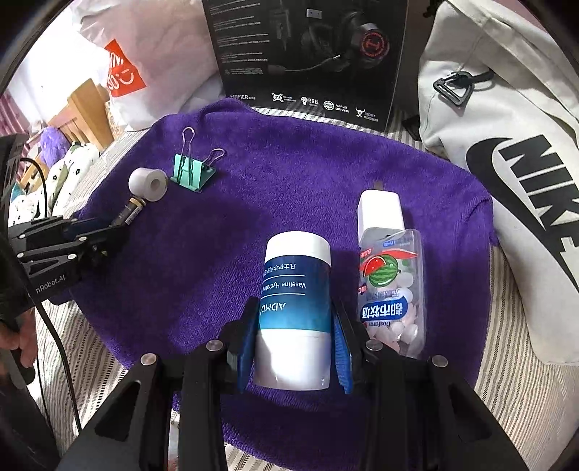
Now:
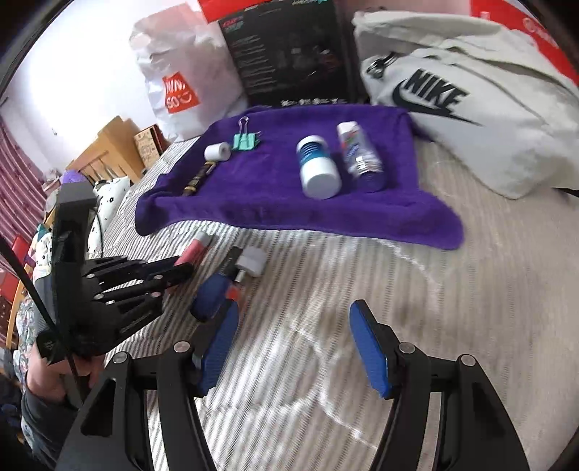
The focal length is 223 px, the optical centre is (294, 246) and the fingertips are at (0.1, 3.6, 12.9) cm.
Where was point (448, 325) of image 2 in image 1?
out of view
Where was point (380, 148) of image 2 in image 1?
[428, 264]
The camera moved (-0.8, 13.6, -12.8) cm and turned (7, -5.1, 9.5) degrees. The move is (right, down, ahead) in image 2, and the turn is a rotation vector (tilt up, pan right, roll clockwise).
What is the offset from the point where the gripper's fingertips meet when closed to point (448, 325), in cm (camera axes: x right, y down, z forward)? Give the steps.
Match in image 1: out of view, so can't triangulate
Estimated depth ≈ 13.6 cm
Right of the camera ≈ 12.0 cm
Down from the camera ≈ 6.1 cm
Offset = (right, down, depth) - fingertips = (12.0, 6.1, 13.6) - (0.1, 3.6, 12.9) = (11.9, 2.5, 0.7) cm
Between the fingers? no
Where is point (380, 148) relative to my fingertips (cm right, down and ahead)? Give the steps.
Match in image 1: (428, 264)
Lens distortion: too large to triangulate
Estimated depth ≈ 25.0 cm
Right of the camera ≈ 11.0 cm
Down from the camera ≈ -12.6 cm
Offset = (right, down, depth) - fingertips = (11.0, -12.6, 25.0) - (0.1, 3.6, 12.9) = (10.9, -16.2, 12.1) cm
Between the fingers? no
